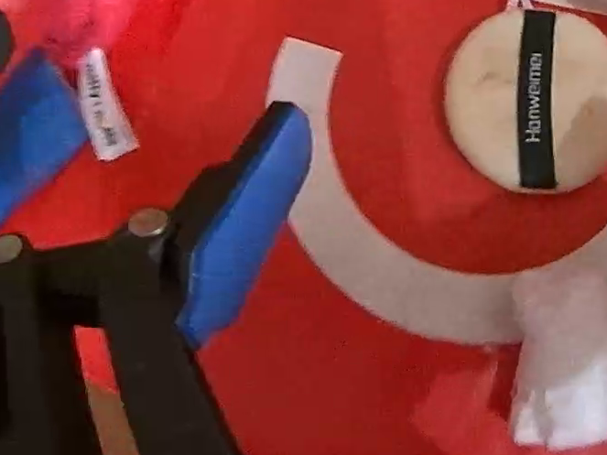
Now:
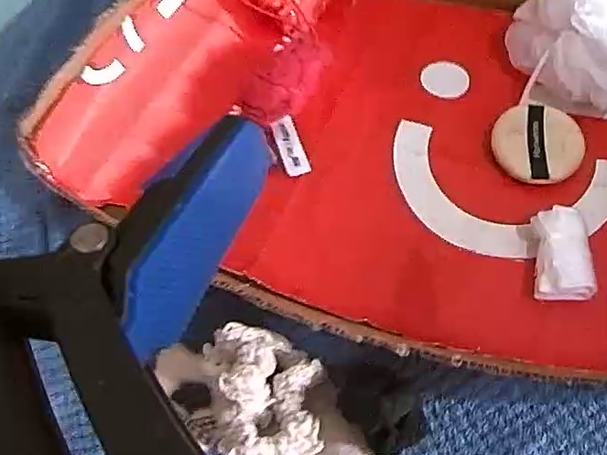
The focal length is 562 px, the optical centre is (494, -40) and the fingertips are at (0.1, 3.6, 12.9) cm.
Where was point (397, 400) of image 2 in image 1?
out of view
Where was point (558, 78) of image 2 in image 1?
out of view
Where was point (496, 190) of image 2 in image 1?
[453, 200]
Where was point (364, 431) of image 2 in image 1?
out of view
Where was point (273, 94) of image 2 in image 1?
[70, 13]
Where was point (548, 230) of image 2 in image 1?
[545, 321]
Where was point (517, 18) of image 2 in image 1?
out of view
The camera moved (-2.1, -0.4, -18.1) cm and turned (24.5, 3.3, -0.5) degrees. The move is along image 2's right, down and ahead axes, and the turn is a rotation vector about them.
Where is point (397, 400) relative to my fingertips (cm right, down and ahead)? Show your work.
Match in image 1: out of view, so can't triangulate
Depth by eye ≈ 16.9 cm
Right of the camera ≈ -3.8 cm
Down from the camera ≈ 17.4 cm
Offset = (right, down, depth) − fingertips = (-3.8, 17.4, 16.9) − (0.1, 3.6, 12.9) = (-3.9, 13.8, 4.0) cm
If I closed now, would that point be between the fingertips? no
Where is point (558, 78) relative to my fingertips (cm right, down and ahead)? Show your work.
Match in image 1: out of view, so can't triangulate
Depth by eye ≈ 32.6 cm
Right of the camera ≈ 3.7 cm
Down from the camera ≈ 7.0 cm
Offset = (right, down, depth) − fingertips = (3.7, 7.0, 32.6) − (0.1, 3.6, 12.9) = (3.6, 3.4, 19.7) cm
If I closed now, would that point be between the fingertips? no
